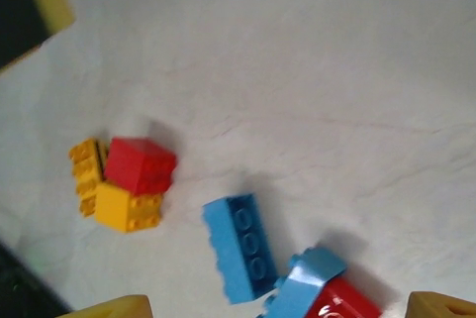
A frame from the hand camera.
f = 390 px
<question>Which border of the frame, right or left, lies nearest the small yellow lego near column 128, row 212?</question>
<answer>left</answer>
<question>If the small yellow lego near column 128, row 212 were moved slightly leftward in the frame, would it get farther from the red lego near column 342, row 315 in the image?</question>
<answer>yes</answer>
